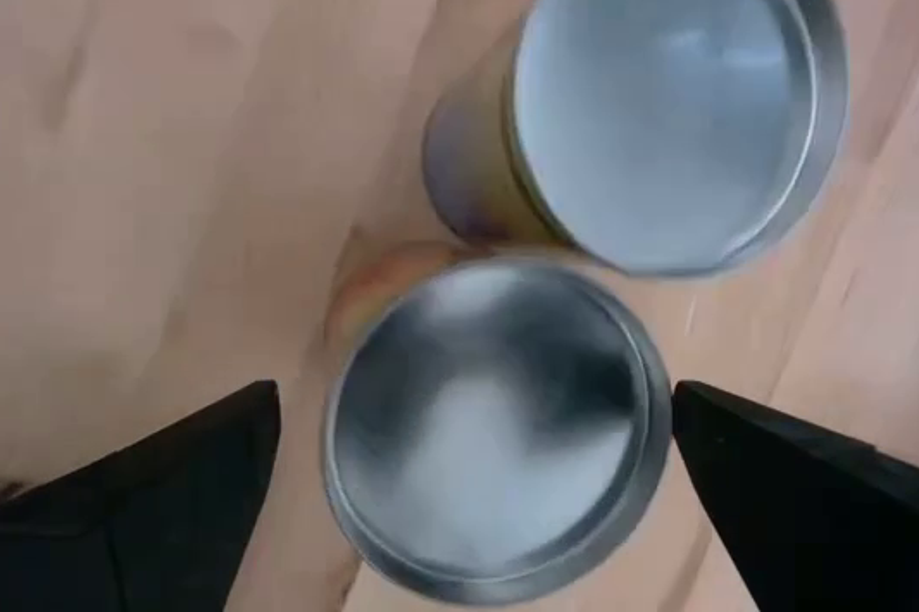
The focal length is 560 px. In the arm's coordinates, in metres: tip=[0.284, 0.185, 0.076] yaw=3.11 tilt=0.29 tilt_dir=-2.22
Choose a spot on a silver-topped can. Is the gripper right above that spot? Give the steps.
Silver-topped can: pixel (487, 430)
Spot straight below the gripper: (486, 400)
Offset right in the image ~ 0.000 m
Offset up in the image ~ -0.004 m
Image right, in the arm's axes = (cos(yaw), sin(yaw)) = (cos(3.11), sin(3.11)) = (-1.000, 0.032)
Image up, in the arm's axes = (-sin(yaw), cos(yaw)) = (-0.032, -1.000)
Move = offset right * image right + offset up * image up = 0.000 * (-1.000, 0.032) + (-0.004) * (-0.032, -1.000) = (0.000, 0.004) m
Goal = tip + move = (0.284, 0.185) + (0.000, 0.004) = (0.284, 0.189) m
Distance to move = sqrt(0.000**2 + 0.004**2) = 0.004 m
Lined up (within 0.02 m)? 0.004 < 0.02, so yes
